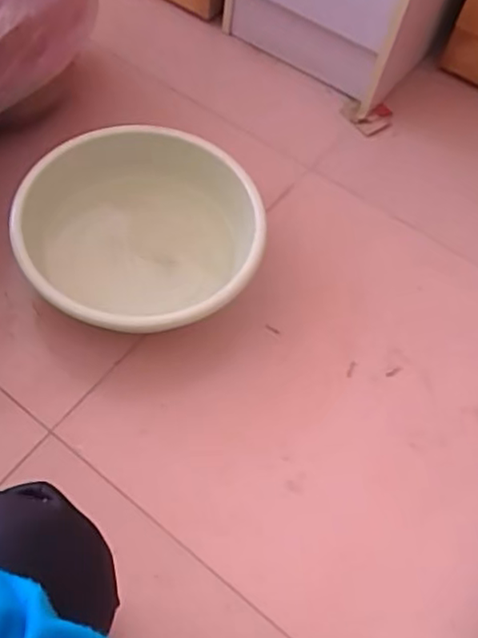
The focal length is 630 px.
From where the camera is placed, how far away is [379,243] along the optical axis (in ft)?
3.452

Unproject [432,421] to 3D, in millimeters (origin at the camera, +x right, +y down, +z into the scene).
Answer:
(259, 140, 885)

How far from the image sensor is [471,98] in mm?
1248

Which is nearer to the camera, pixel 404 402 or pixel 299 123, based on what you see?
pixel 404 402

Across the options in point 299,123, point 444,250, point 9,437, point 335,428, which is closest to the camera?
point 9,437

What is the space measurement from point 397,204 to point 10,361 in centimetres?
68.8

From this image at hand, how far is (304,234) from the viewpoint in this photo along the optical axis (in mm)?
1029

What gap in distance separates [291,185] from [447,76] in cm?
43.6

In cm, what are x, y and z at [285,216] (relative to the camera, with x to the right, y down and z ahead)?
(7.2, -16.7, 103.5)

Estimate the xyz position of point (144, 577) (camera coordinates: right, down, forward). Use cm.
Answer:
(-11.1, 30.3, 72.1)

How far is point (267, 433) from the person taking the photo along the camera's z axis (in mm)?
838

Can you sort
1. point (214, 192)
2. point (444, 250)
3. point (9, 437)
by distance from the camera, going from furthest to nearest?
point (444, 250), point (214, 192), point (9, 437)

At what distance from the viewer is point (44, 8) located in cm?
85.7

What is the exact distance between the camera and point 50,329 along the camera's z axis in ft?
2.868

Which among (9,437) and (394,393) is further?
(394,393)

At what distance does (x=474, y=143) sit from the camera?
119.6 cm

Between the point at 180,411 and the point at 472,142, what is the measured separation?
0.758 m

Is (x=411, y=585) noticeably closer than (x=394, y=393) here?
Yes

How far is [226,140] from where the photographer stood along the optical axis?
1.134m

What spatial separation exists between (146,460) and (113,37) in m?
0.945

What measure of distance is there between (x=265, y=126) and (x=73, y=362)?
24.55 inches

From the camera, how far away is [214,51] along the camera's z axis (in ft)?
4.251

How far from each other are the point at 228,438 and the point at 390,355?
27.5 centimetres
